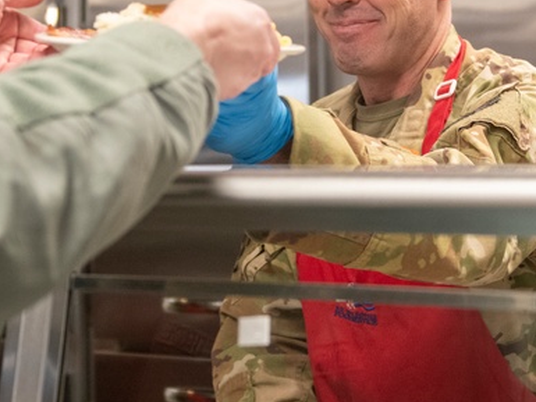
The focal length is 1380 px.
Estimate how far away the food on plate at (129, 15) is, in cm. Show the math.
Endpoints: (93, 23), (166, 5)
True size ≈ 7.6 cm
Size in pixels = √((166 − 93)² + (23 − 5)²) = 75 px
Distance = focal length × true size / size in pixels = 1380 × 7.6 / 75 = 139.8 cm
